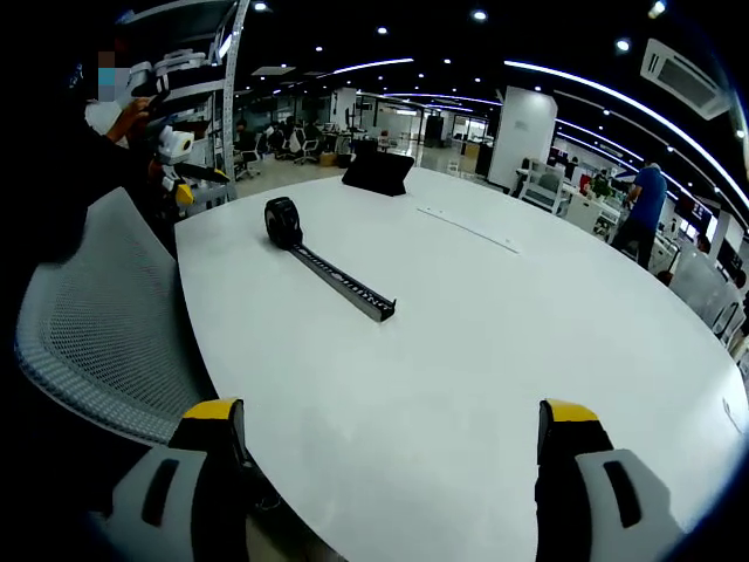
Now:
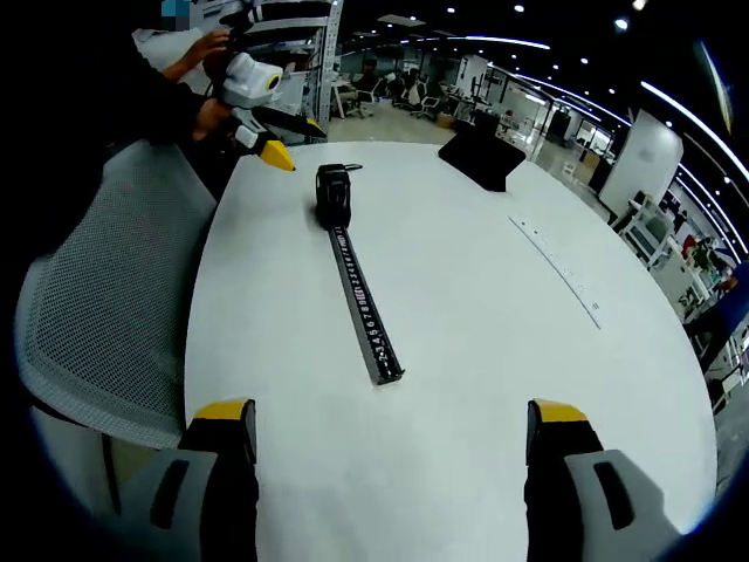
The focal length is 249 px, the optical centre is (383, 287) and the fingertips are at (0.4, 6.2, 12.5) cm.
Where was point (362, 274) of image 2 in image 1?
[331, 265]
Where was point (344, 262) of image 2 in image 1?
[313, 263]
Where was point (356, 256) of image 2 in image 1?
[320, 257]
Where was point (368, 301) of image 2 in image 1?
[345, 277]
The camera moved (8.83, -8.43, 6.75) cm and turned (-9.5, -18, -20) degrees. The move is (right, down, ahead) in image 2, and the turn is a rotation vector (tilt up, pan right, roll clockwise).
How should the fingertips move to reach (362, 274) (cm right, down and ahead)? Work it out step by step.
Match in image 1: (331, 265)
Lens distortion: small
Without the rotation = (331, 265) rotated by (9.5, 18, 20) degrees = (427, 220)
Parallax in x = 427 − 362 = 65 px
Pixels from centre = 427 − 383 = 44 px
Depth = (focal length × move right − pixels from centre × move ahead) ÷ parallax = (249 × 8.83 − 44 × 6.75) ÷ 65 = (2198.67 − 297) ÷ 65 = 1901.67 ÷ 65 = 29.3 cm
Right of the camera = (x − centre x) × depth ÷ focal length = (362 − 383) × 29.3 ÷ 249 = -2.5 cm
Down from the camera = (y − centre y) × depth ÷ focal length = (274 − 287) × 29.3 ÷ 249 = -1.5 cm
Offset = (right, down, depth) − fingertips = (-2.5, -1.5, 29.3) − (0.4, 6.2, 12.5) = (-2.9, -7.7, 16.8) cm
If I closed now, would that point be between the fingertips? no
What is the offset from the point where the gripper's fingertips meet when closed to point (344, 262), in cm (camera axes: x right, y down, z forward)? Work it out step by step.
Match in image 1: (313, 263)
Lens distortion: small
Without the rotation = (313, 263) rotated by (9.5, 18, 20) degrees = (410, 213)
Parallax in x = 410 − 344 = 66 px
Pixels from centre = 410 − 383 = 27 px
Depth = (focal length × move right − pixels from centre × move ahead) ÷ parallax = (249 × 8.83 − 27 × 6.75) ÷ 66 = (2198.67 − 182.25) ÷ 66 = 2016.42 ÷ 66 = 30.6 cm
Right of the camera = (x − centre x) × depth ÷ focal length = (344 − 383) × 30.6 ÷ 249 = -4.8 cm
Down from the camera = (y − centre y) × depth ÷ focal length = (262 − 287) × 30.6 ÷ 249 = -3.1 cm
Offset = (right, down, depth) − fingertips = (-4.8, -3.1, 30.6) − (0.4, 6.2, 12.5) = (-5.2, -9.3, 18.1) cm
If I closed now, would that point be between the fingertips? no
